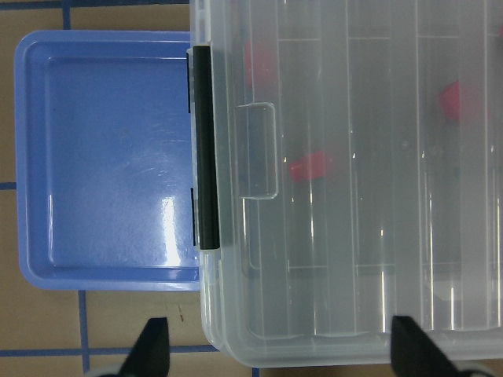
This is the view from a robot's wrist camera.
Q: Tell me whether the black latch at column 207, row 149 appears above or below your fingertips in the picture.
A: above
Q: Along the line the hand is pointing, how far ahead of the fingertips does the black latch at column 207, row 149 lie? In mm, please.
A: approx. 165 mm
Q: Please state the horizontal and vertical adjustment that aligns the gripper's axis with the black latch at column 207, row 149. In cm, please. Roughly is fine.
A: 5 cm to the left / 8 cm up
